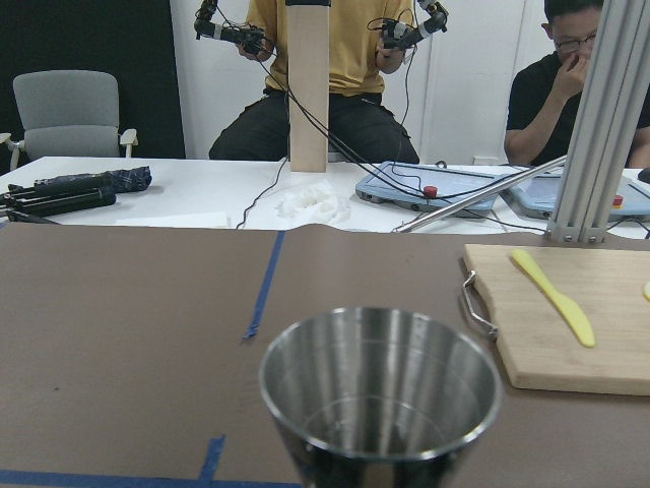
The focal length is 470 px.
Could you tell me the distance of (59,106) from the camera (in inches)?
83.95

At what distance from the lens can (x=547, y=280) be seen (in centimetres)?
50.2

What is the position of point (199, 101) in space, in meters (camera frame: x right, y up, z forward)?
(-0.640, 0.738, 2.397)

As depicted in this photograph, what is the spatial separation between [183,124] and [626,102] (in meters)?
2.187

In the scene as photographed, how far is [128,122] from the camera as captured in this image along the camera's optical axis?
2.285 meters

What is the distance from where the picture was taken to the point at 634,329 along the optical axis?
0.432 m

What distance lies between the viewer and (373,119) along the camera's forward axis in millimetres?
1471

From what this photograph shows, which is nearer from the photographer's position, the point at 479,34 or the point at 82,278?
the point at 82,278

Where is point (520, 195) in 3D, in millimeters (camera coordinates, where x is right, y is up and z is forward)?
(417, 109, 1011)

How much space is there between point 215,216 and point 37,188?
35.6 centimetres

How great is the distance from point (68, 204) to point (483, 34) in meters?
2.061

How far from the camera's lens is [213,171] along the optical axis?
1.239m

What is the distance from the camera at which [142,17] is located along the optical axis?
2107mm

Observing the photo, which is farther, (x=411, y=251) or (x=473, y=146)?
(x=473, y=146)

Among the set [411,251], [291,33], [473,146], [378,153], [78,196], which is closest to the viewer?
[411,251]

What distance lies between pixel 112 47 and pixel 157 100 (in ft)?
0.954

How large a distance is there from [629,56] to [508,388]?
1.318 ft

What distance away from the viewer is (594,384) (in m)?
0.377

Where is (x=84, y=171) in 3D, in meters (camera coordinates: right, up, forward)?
(-0.619, 0.194, 1.213)

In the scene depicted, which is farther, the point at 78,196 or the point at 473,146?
the point at 473,146

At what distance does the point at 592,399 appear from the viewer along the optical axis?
0.377 m

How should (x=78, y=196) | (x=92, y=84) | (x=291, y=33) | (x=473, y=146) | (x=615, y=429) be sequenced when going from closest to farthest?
(x=615, y=429)
(x=78, y=196)
(x=291, y=33)
(x=92, y=84)
(x=473, y=146)

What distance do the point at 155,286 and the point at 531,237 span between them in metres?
0.480
